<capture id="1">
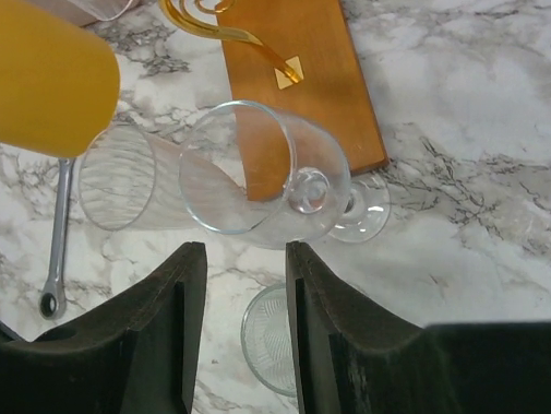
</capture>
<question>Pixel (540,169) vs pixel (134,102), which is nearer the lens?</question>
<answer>pixel (540,169)</answer>
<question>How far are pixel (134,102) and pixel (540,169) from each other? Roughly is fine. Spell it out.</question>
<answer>sixteen inches</answer>
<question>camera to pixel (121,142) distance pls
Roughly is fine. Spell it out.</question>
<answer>nine inches</answer>
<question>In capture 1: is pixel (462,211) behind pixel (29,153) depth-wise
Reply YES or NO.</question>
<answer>NO</answer>
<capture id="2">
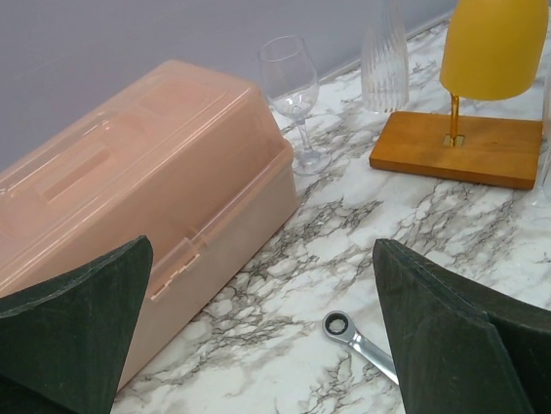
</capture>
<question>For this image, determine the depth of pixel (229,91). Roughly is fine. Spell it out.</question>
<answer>seventeen inches</answer>
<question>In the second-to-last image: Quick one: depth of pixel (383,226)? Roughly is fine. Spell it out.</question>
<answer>fourteen inches</answer>
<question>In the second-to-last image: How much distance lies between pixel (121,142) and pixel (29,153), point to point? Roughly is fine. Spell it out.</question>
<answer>seventeen inches</answer>
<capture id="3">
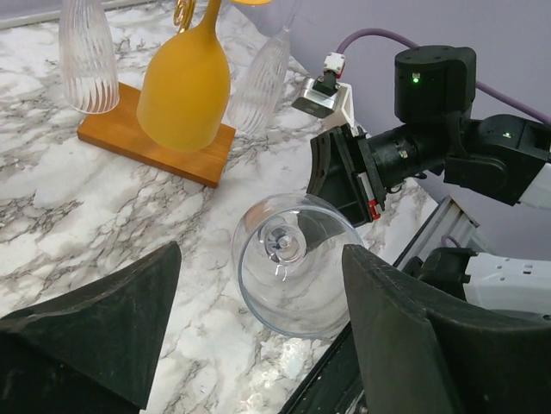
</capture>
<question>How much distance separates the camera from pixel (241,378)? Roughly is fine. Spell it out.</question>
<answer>seventeen inches</answer>
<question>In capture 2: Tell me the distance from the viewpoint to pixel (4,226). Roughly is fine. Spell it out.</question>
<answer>fourteen inches</answer>
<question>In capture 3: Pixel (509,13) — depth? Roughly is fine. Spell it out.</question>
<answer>twenty inches</answer>
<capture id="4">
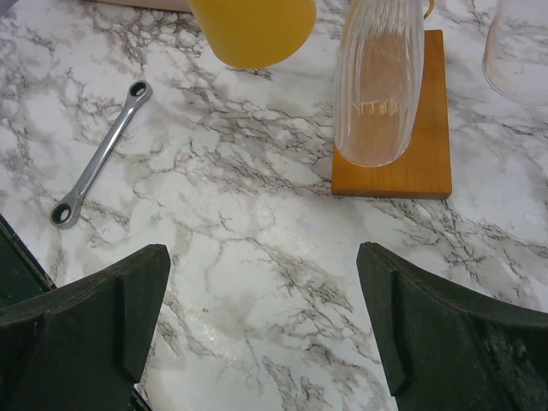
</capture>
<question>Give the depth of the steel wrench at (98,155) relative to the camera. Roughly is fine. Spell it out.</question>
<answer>eighteen inches</answer>
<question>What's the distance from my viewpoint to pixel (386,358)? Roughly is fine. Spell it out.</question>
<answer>five inches</answer>
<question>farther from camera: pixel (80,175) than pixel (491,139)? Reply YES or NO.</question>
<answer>YES</answer>
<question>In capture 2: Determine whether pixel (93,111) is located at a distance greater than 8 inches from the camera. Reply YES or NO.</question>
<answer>YES</answer>
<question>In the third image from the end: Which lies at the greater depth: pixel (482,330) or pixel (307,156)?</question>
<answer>pixel (307,156)</answer>
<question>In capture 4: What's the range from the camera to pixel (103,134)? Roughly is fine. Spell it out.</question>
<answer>nineteen inches</answer>
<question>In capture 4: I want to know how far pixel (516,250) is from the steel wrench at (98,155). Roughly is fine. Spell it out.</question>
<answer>twenty inches</answer>
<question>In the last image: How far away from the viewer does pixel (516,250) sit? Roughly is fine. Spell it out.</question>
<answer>thirteen inches</answer>
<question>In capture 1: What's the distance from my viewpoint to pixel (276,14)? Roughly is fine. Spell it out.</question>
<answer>sixteen inches</answer>
